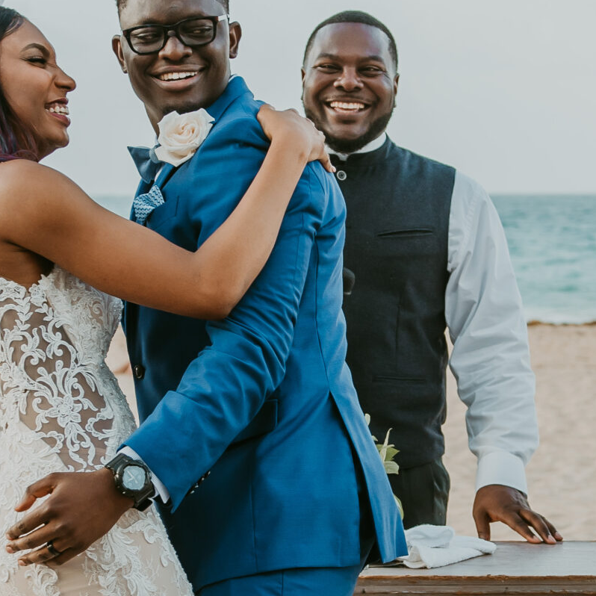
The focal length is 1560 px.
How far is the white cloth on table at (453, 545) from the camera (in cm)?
341.4
